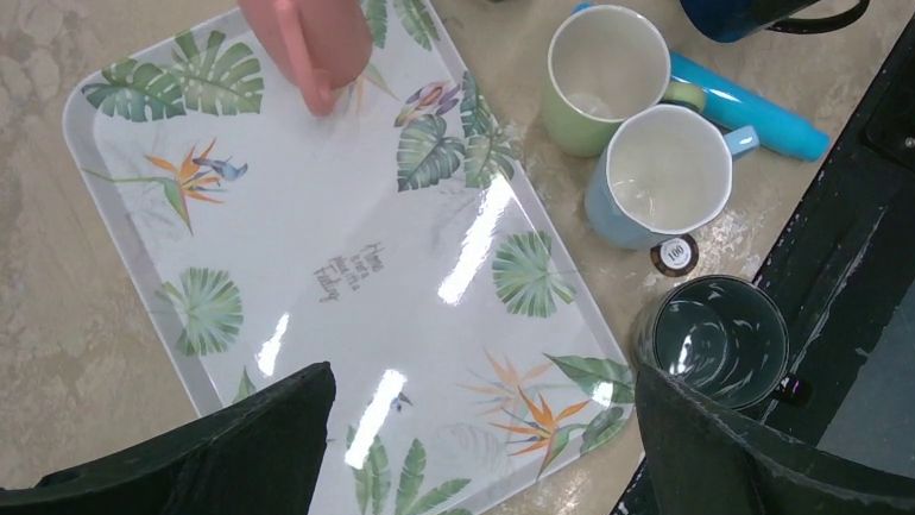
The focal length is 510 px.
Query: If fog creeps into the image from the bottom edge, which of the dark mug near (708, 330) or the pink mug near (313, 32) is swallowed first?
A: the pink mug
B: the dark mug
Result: B
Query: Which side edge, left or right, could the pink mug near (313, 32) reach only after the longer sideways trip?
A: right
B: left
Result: A
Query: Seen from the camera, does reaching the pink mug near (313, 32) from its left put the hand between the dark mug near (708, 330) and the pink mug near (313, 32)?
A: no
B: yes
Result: A
